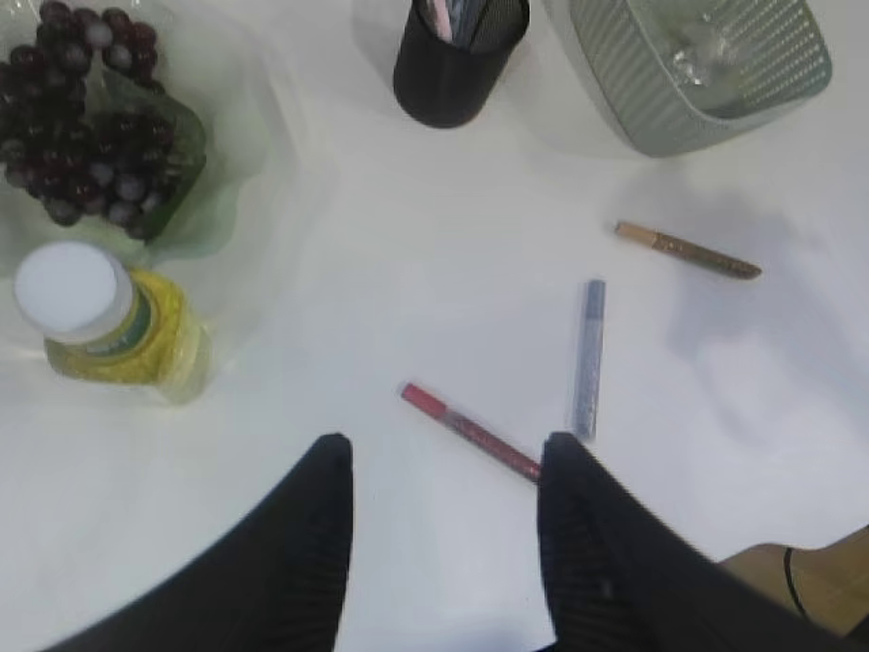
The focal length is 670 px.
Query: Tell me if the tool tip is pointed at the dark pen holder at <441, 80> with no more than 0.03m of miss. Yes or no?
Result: No.
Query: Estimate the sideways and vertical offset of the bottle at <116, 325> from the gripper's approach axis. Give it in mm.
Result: Left by 138mm; down by 37mm.
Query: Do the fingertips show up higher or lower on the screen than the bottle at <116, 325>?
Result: Lower.
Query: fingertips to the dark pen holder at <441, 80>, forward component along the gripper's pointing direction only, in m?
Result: 0.414m.
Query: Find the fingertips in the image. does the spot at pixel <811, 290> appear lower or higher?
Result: Higher.
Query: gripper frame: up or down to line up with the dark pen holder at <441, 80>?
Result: Up.
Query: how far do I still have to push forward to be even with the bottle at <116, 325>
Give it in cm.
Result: 15.8cm.
